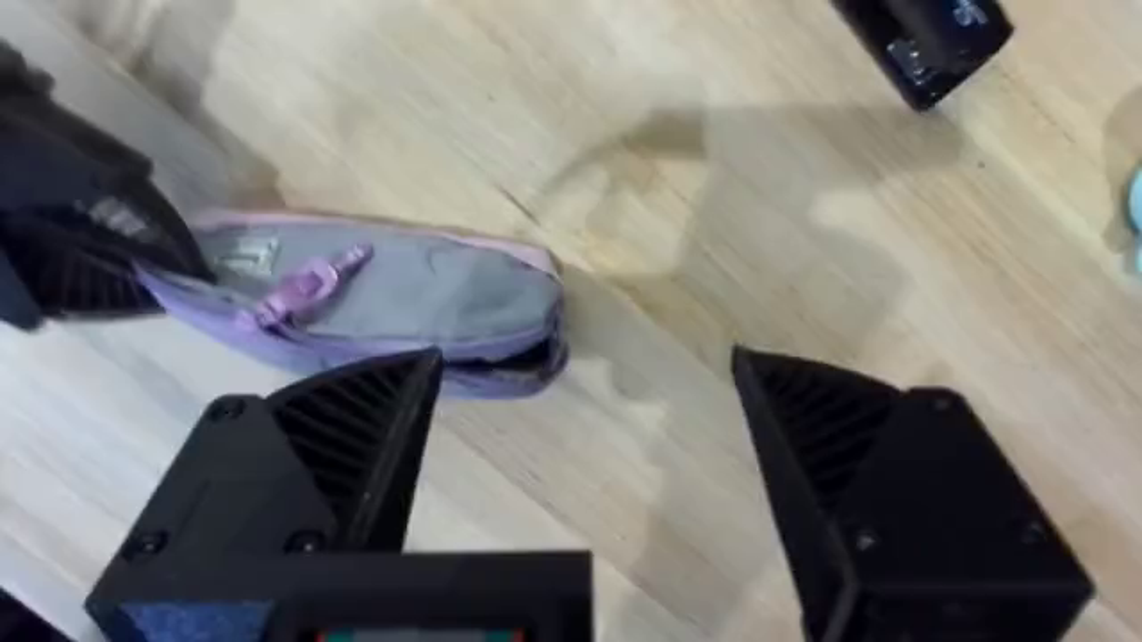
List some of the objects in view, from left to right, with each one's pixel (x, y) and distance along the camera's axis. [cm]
- black plastic object: [79, 205]; 27.1 cm
- black plastic object: [926, 49]; 29.2 cm

